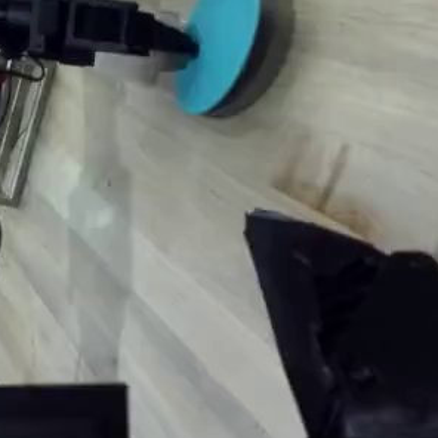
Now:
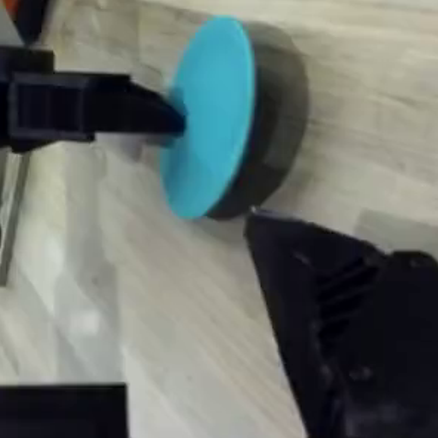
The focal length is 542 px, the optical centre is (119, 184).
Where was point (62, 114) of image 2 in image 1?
[110, 29]
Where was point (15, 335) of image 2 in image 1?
[27, 245]
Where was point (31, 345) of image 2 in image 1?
[44, 249]
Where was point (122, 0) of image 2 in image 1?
out of view
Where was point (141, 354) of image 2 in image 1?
[149, 231]
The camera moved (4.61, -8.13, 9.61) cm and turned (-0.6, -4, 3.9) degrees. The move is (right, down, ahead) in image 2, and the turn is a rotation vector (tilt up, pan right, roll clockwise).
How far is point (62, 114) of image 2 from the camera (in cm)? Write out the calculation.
In image 1: (110, 29)
Lens distortion: small
Corrected for the turn = (110, 29) rotated by (0.6, 4, -3.9) degrees = (137, 22)
Shift in y = 22 − 114 = -92 px
Pixels from centre = 22 − 184 = -162 px
Depth = (focal length × move down − pixels from centre × move ahead) / shift = (542 × (-8.13) − (-162) × 9.61) / (-92) = (-4406.46 − (-1556.82)) / (-92) = -2849.64 / (-92) = 31.0 cm
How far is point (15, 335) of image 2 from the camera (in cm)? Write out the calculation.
In image 1: (27, 245)
Lens distortion: small
Corrected for the turn = (27, 245) rotated by (0.6, 4, -3.9) degrees = (70, 244)
Shift in y = 244 − 335 = -91 px
Pixels from centre = 244 − 184 = 60 px
Depth = (focal length × move down − pixels from centre × move ahead) / shift = (542 × (-8.13) − 60 × 9.61) / (-91) = (-4406.46 − 576.6) / (-91) = -4983.06 / (-91) = 54.8 cm
